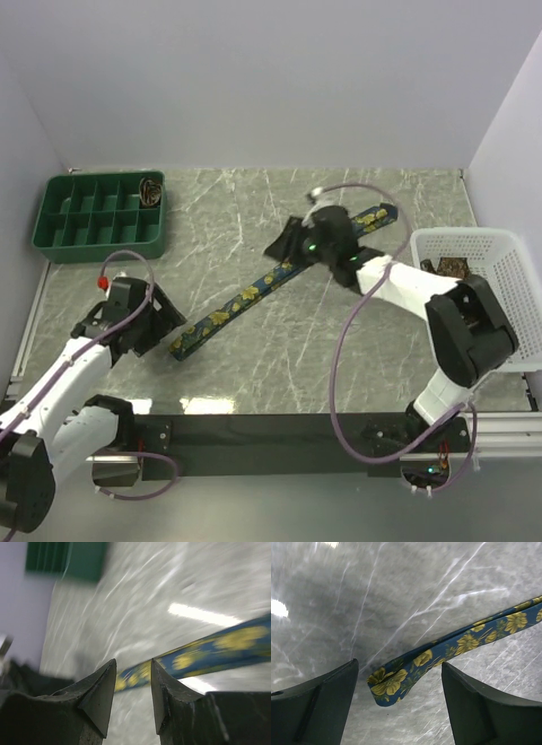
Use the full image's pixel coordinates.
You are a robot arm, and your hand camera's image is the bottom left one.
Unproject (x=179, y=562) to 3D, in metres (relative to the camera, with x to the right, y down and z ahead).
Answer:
(0.064, -0.126, 0.260)

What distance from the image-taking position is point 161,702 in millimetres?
72

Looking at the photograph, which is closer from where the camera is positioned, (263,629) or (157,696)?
(157,696)

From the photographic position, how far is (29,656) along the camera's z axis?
0.638 m

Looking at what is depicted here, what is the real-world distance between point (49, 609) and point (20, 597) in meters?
0.094

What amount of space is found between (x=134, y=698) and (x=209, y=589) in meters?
0.224

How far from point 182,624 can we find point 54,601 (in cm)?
48.2

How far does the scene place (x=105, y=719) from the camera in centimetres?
10.6

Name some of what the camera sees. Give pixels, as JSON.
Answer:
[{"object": "tie", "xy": [203, 652]}]

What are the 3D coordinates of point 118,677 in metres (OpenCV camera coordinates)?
(-0.041, 0.072, 0.341)

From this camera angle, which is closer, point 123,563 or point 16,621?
point 123,563

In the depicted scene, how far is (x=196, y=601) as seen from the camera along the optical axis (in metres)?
0.240

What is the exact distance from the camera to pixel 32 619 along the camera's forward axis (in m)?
0.604

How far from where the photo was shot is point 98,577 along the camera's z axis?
0.398 m

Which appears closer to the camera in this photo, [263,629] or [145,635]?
[263,629]

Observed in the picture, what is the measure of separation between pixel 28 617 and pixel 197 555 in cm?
59.9

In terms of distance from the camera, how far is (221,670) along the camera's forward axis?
0.216 metres

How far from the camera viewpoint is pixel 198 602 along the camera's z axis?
0.239 meters
